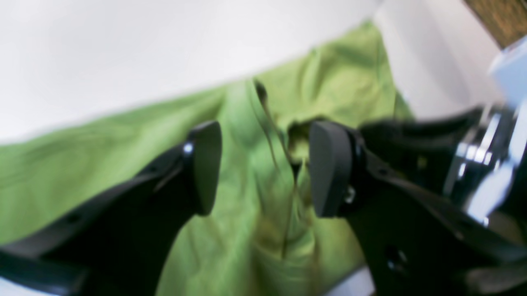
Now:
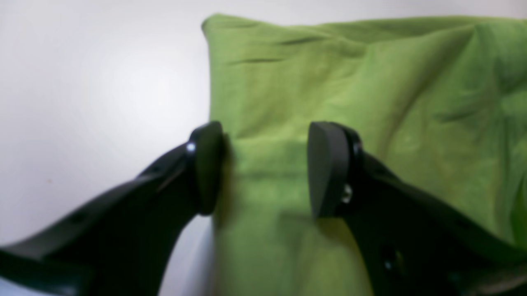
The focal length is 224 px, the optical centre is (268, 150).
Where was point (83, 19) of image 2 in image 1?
out of view
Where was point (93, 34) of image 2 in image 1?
out of view
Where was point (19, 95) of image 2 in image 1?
out of view
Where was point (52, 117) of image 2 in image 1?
out of view
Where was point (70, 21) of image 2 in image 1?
out of view
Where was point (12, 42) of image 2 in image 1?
out of view
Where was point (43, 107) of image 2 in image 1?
out of view
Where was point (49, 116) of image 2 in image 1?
out of view
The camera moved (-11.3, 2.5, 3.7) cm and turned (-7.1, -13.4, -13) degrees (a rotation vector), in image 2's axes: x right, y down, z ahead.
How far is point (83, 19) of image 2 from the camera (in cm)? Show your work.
Match in image 1: out of view, so can't triangulate
Depth: about 15.4 cm
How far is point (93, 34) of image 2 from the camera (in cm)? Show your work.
Match in image 1: out of view, so can't triangulate
Depth: about 15.4 cm
